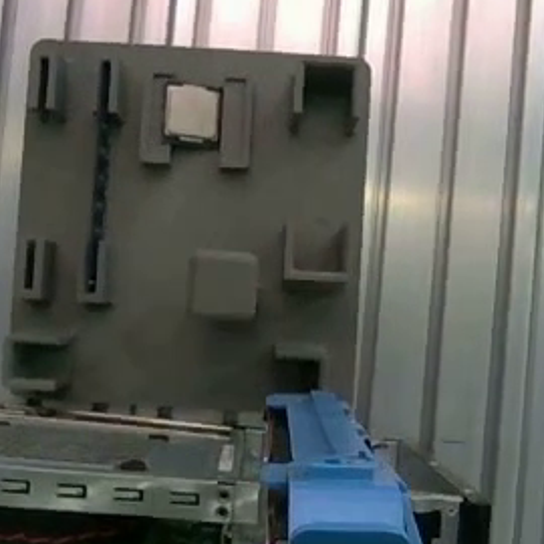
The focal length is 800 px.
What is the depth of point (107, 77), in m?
0.47
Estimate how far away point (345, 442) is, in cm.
16.8
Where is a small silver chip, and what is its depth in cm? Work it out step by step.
Position in the image: (190, 103)
Edge pixels: (191, 85), (191, 142)
Apparent size = 142 - 85 = 57 px
Physical size ≈ 3.4 cm
Distance from the camera = focal length × physical size / apparent size = 800 × 3.4 / 57 = 47.7 cm
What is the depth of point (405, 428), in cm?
48.8
